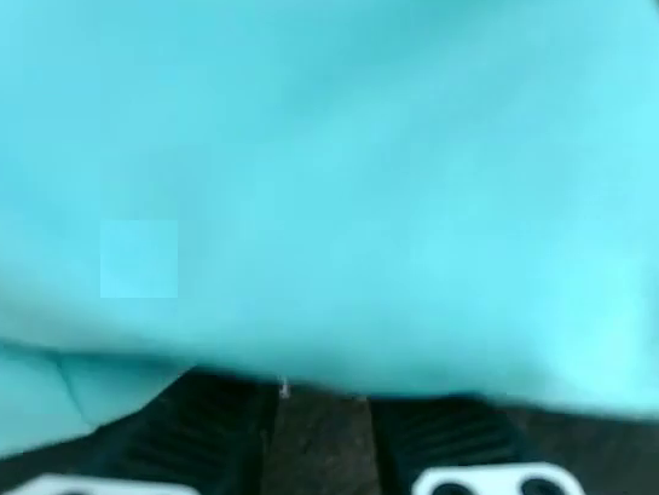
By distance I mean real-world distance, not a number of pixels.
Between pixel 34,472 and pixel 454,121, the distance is 0.122 m.
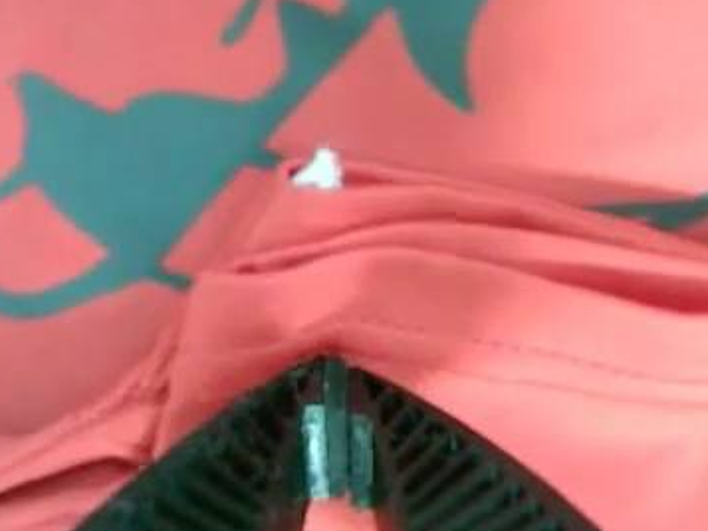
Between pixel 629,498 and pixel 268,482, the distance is 0.064 m.
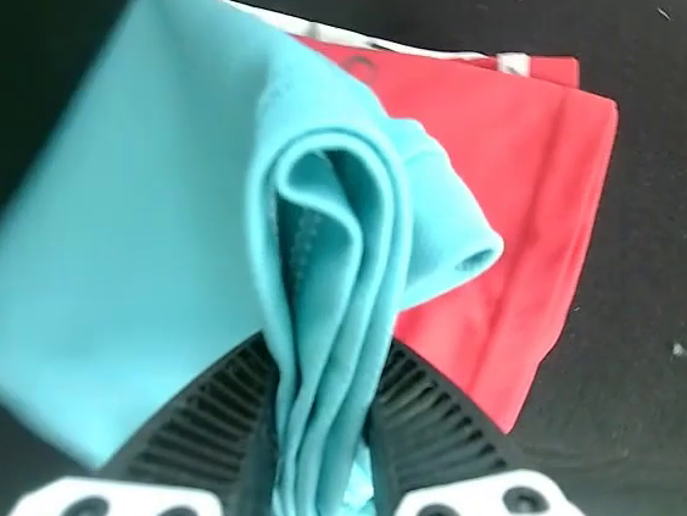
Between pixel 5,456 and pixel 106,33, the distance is 0.185 m.
